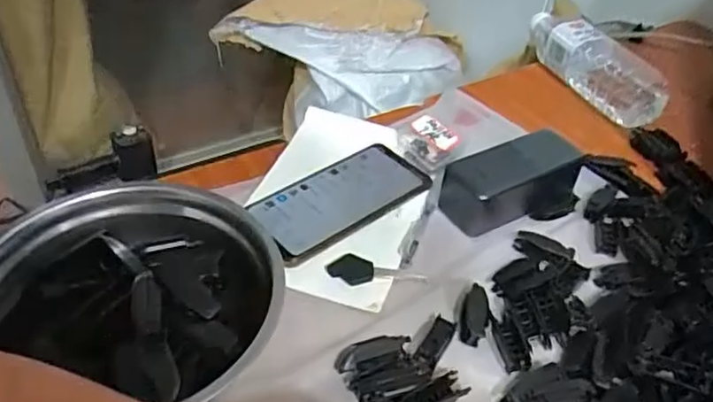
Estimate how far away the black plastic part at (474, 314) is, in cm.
46.0
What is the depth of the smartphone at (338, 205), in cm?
54.7
